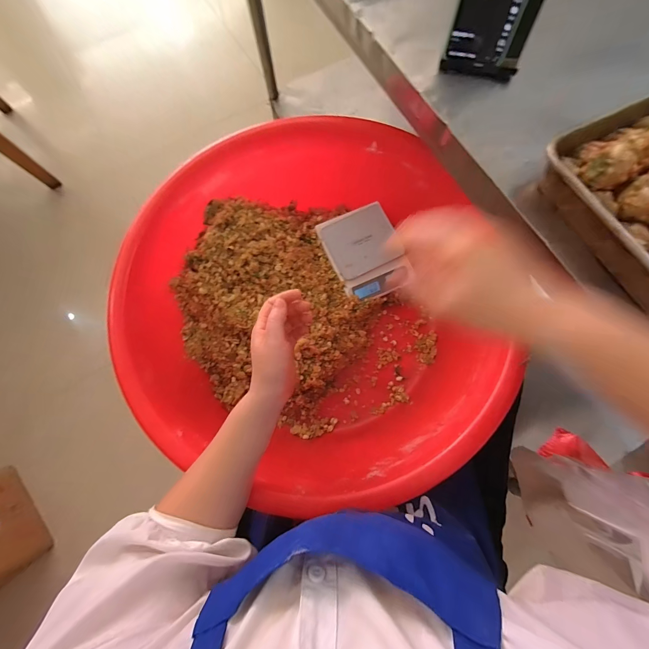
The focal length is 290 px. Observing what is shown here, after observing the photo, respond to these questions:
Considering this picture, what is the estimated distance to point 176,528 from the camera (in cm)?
31.1

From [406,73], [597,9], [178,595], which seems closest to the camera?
[178,595]

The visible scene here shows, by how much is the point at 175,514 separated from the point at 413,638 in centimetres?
27.4

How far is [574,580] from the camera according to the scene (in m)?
0.274

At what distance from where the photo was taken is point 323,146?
581 millimetres

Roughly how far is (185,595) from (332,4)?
800 mm

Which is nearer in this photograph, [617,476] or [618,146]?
[618,146]

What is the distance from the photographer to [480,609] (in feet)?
0.602

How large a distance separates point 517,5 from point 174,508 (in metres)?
0.706

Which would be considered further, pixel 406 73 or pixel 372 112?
pixel 372 112

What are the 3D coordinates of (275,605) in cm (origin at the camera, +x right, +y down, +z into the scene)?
(-3.4, 19.8, 20.4)

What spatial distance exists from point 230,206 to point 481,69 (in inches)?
17.27

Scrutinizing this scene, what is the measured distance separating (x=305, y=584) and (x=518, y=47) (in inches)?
24.25

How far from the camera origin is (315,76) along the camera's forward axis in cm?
113.8

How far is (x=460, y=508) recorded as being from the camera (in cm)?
41.0

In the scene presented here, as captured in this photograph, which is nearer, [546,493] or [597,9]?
[546,493]

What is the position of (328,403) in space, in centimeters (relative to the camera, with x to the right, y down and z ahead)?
(0.7, 15.9, 58.6)

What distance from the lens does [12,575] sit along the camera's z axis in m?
0.899

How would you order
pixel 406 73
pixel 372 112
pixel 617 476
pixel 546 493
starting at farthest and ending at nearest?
1. pixel 372 112
2. pixel 546 493
3. pixel 617 476
4. pixel 406 73

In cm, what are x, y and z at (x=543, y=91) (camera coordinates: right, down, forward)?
(48.2, -51.2, 63.8)

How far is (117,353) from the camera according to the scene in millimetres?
419

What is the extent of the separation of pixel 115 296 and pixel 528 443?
110.9cm

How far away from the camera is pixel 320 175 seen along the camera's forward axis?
61.9cm
